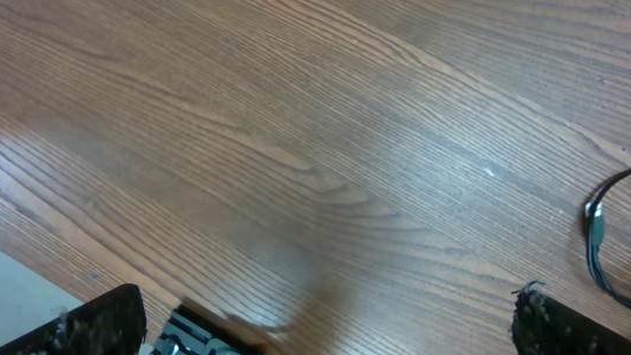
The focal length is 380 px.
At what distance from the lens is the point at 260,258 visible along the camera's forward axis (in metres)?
0.417

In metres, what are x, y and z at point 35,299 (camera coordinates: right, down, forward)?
(-0.328, 0.143, 0.460)

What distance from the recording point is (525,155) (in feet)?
1.232

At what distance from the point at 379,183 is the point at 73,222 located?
35.4 cm

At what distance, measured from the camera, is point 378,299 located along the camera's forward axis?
0.398 meters

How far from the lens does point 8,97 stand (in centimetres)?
46.3

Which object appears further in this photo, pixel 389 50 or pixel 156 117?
pixel 156 117

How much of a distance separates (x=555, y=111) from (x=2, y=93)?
2.041ft

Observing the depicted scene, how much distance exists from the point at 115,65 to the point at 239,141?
17.3 cm

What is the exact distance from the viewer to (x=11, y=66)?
0.463 m

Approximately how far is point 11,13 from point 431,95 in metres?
0.500

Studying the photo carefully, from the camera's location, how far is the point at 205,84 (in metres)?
0.427

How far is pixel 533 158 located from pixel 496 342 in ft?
0.627

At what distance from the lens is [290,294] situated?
0.412 m

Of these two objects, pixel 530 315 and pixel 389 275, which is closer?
pixel 530 315

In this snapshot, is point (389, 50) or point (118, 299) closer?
point (118, 299)

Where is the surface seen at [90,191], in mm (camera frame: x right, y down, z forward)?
(-258, 16, 447)

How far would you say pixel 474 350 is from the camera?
1.258 ft

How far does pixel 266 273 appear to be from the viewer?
1.366 feet

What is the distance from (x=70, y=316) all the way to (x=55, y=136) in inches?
18.22

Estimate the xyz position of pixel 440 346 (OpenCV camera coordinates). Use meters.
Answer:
(0.130, 0.175, 0.389)
